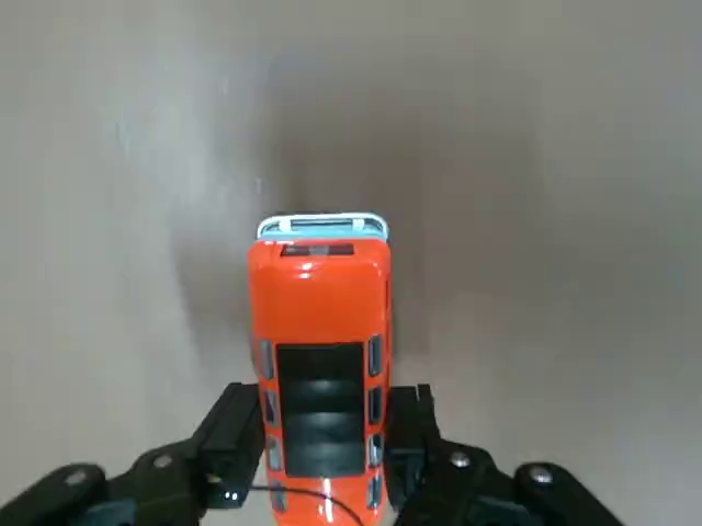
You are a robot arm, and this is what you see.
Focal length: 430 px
the spot at pixel (352,181) depth (inches) = 6.8
range to the spot at pixel (547,275) (inches) = 7.7
the spot at pixel (160,70) depth estimate (inches) = 6.0
depth to the spot at pixel (267,215) (inches) = 6.7
